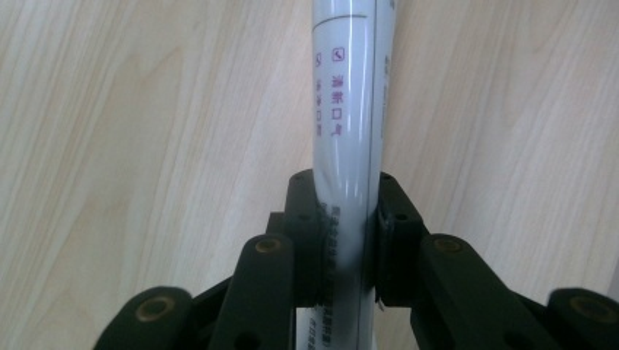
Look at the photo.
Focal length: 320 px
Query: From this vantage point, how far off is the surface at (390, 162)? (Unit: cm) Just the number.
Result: 15.7
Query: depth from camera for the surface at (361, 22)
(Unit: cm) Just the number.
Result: 7.0
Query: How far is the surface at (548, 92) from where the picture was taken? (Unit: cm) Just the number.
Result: 15.5
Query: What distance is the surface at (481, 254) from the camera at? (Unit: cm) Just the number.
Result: 15.7
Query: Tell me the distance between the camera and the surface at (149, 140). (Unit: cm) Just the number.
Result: 15.9
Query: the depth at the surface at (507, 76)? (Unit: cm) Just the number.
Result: 15.5
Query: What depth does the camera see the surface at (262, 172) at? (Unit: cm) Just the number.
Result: 15.9
